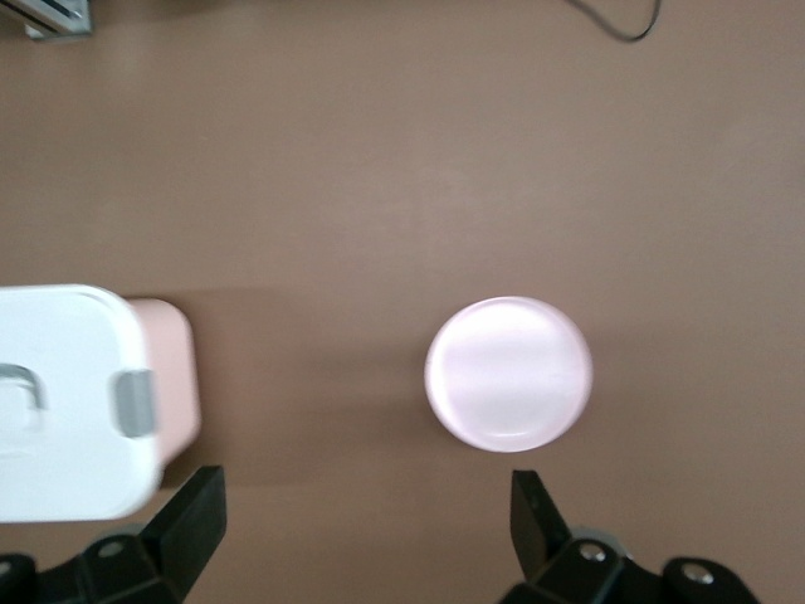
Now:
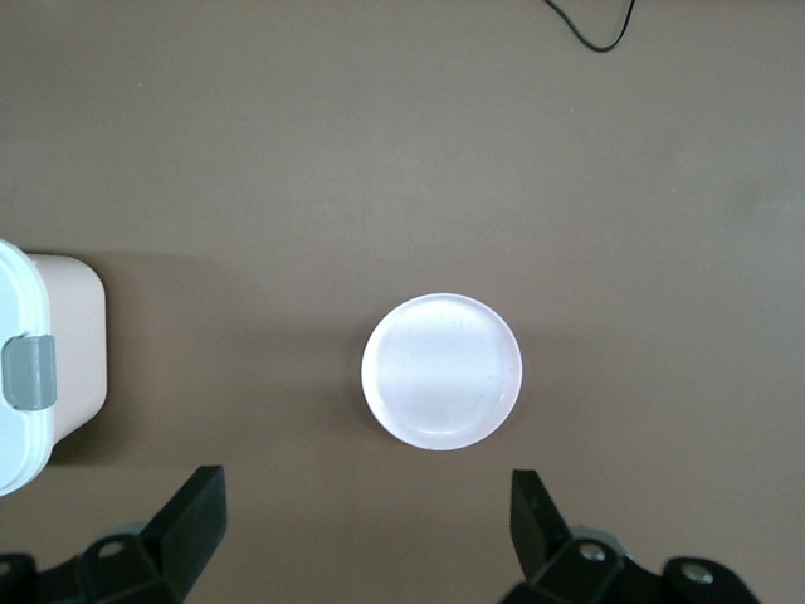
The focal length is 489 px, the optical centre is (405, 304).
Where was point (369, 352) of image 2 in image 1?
[434, 360]
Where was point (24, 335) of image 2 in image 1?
[125, 370]
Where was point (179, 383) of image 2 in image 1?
[260, 406]
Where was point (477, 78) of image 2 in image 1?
[511, 86]
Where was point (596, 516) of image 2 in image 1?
[686, 512]
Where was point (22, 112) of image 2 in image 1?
[110, 178]
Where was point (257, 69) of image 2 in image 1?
[304, 109]
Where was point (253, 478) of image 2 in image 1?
[335, 492]
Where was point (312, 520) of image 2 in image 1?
[395, 530]
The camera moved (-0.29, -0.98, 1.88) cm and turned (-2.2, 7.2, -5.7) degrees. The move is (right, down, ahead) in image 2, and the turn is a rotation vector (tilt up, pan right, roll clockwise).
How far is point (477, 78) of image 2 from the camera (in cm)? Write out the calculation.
Same point in image 1: (511, 86)
Lens distortion: small
With the camera's turn undone = (511, 86) rotated by (2.2, -7.2, 5.7) degrees = (471, 77)
Shift in x = 471 - 477 = -6 px, too small to triangulate
Estimated depth: about 54.9 cm
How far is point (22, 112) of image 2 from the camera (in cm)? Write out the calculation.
Same point in image 1: (110, 178)
Lens distortion: small
With the camera's turn undone = (110, 178) rotated by (2.2, -7.2, 5.7) degrees = (31, 110)
Shift in x = 31 - 22 = 9 px, too small to triangulate
Estimated depth: about 54.5 cm
